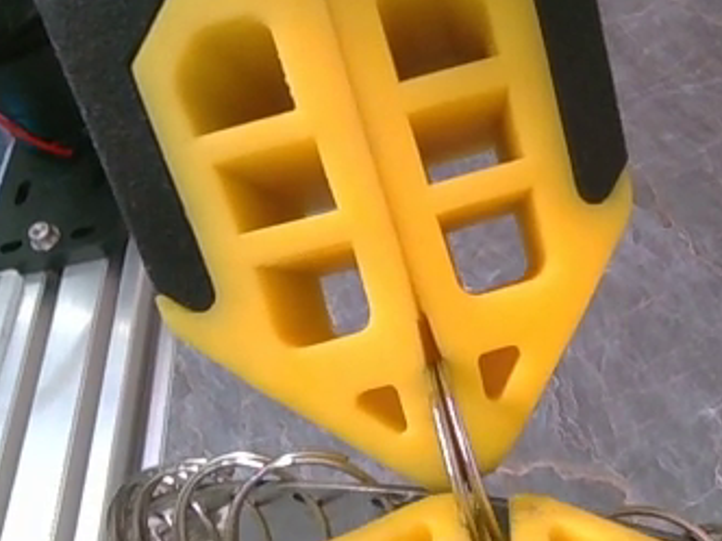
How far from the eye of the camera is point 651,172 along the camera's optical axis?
0.36m

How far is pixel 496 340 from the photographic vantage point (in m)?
0.09

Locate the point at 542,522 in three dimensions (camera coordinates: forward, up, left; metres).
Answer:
(0.082, -0.024, -0.018)

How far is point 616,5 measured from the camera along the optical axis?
428mm

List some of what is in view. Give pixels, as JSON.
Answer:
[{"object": "keyring", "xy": [457, 466]}]

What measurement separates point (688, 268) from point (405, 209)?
265mm

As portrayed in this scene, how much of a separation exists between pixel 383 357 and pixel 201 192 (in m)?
0.03

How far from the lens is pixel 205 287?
93 mm

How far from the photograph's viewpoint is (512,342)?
0.09 m

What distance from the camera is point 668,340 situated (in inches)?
12.16

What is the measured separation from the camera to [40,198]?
1.461 feet

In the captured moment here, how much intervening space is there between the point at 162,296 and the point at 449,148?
36 millimetres

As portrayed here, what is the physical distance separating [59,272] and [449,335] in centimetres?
36.4

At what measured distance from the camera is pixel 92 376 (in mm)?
379

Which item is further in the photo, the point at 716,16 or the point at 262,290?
the point at 716,16

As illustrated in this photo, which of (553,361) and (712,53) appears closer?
(553,361)

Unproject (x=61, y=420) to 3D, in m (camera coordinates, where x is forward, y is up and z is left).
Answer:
(0.370, -0.060, 0.119)
